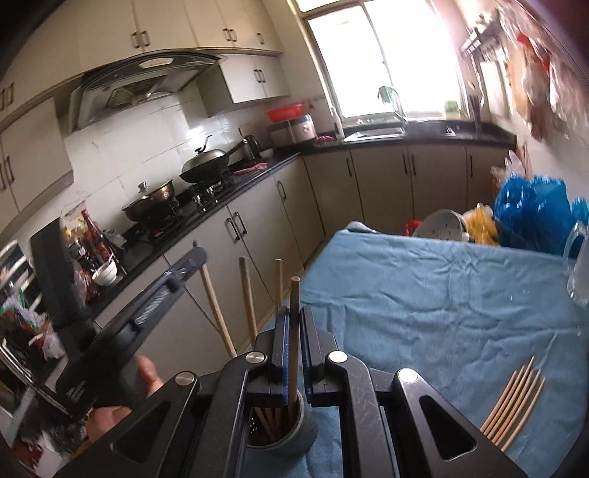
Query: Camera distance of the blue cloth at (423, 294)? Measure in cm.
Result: The depth is 33.2 centimeters.
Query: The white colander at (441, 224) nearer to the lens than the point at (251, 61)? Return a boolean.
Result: True
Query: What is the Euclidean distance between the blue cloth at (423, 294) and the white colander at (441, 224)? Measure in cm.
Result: About 51.0 centimeters.
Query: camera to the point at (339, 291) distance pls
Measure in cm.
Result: The depth is 40.3 centimeters.
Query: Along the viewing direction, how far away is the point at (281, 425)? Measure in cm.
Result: I'd estimate 17.3 centimeters.
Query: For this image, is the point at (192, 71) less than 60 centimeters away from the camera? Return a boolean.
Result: False
